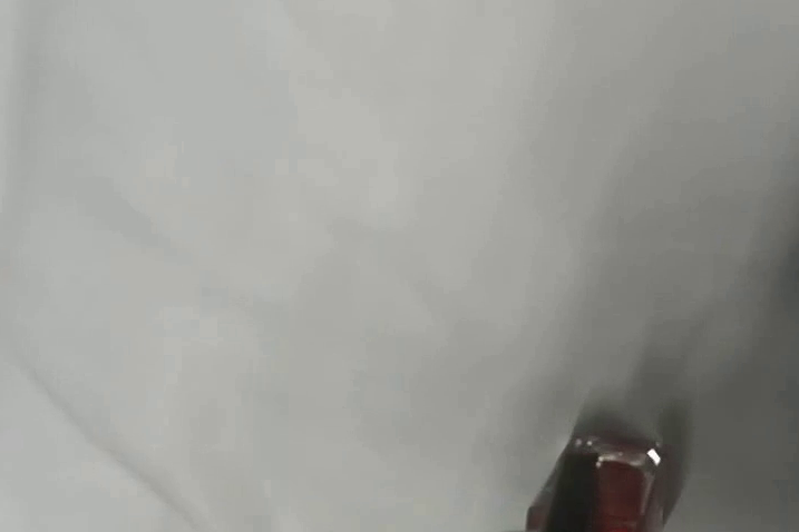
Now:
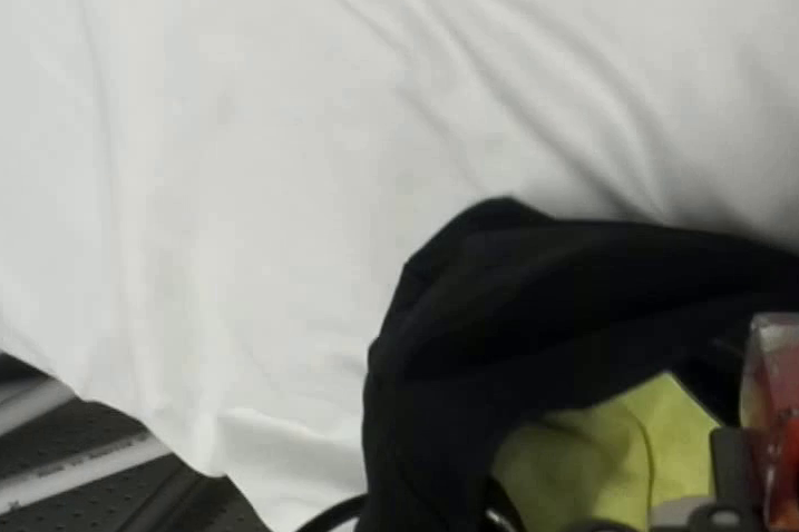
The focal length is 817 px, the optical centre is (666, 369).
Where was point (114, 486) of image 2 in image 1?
out of view
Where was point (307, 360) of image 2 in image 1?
out of view
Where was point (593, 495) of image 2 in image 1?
out of view
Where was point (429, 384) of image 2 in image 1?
out of view
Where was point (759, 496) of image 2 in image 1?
on the gripper
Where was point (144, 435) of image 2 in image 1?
out of view
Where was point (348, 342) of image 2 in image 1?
out of view
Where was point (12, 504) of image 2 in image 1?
out of view
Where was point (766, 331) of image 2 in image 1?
moved
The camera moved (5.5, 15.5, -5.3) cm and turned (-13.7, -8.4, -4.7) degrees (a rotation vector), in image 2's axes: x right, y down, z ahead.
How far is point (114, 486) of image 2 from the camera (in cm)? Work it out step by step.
Same point in image 1: out of view, so can't triangulate
Estimated depth ~ 93.5 cm
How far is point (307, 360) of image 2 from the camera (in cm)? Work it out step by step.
Same point in image 1: out of view, so can't triangulate
Estimated depth ~ 41.8 cm
